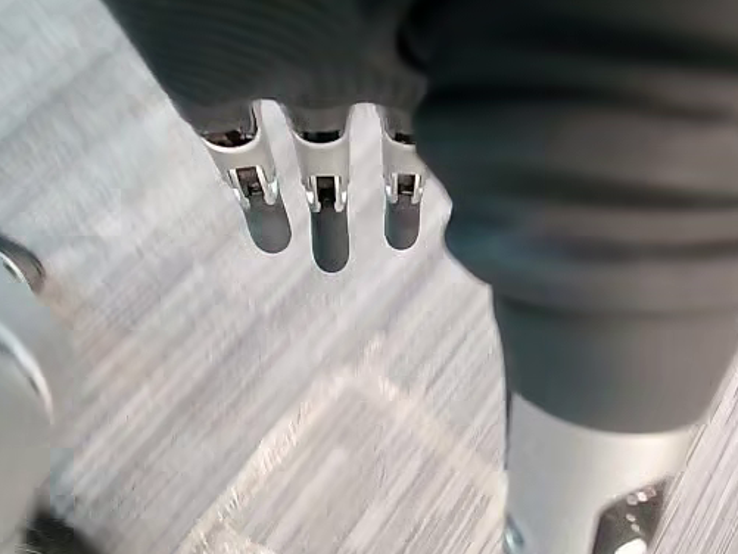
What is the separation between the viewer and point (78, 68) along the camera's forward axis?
0.471 meters

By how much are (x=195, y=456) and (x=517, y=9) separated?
545 millimetres

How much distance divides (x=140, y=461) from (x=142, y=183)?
11.90 inches

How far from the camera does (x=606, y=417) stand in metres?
0.061

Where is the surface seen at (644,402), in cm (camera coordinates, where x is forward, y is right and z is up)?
(5.9, 3.7, -1.7)

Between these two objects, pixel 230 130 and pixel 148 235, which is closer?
pixel 230 130

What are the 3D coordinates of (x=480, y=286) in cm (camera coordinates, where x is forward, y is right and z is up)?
(65.2, 16.4, -1.5)

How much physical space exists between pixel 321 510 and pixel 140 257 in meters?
0.378

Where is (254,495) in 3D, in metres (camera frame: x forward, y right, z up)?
(0.517, -0.140, -0.266)

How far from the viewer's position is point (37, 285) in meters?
0.443

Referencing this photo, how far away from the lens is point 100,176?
1.546 feet

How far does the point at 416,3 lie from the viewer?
0.057 m

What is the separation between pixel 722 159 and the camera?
0.050m

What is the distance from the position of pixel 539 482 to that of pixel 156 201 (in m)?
0.505

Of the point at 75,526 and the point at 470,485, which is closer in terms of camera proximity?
the point at 75,526

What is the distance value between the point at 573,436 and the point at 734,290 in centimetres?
2.8

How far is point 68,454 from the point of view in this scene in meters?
0.444

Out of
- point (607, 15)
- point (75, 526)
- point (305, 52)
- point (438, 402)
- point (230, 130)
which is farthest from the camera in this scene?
point (438, 402)

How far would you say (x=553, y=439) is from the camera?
0.214ft

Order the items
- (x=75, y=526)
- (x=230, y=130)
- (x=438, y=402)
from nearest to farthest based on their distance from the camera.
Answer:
(x=230, y=130), (x=75, y=526), (x=438, y=402)

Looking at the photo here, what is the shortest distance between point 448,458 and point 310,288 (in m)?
0.326

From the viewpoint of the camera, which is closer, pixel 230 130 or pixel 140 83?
pixel 230 130

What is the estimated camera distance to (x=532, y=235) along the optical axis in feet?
0.191
